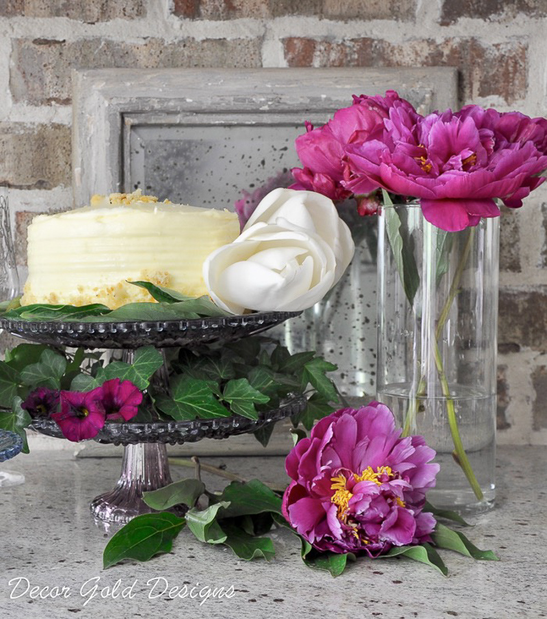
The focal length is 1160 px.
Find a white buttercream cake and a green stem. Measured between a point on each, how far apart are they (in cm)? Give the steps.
White buttercream cake: at (122, 249), depth ~ 99.0 cm
Green stem: at (443, 378), depth ~ 106.2 cm
Gap in the image plane ~ 30.8 cm
Depth gap = 106.2 - 99.0 = 7.2 cm
Distance = sqrt(gap in the image plane**2 + depth gap**2) = sqrt(30.8**2 + 7.2**2) = 31.6 cm
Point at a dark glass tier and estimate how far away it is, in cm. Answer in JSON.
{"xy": [180, 428], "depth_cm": 95.0}
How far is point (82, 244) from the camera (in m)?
0.994
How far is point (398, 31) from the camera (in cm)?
128.4
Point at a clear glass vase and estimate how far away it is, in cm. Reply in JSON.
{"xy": [442, 346], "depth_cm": 106.5}
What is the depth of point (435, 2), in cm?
128.5
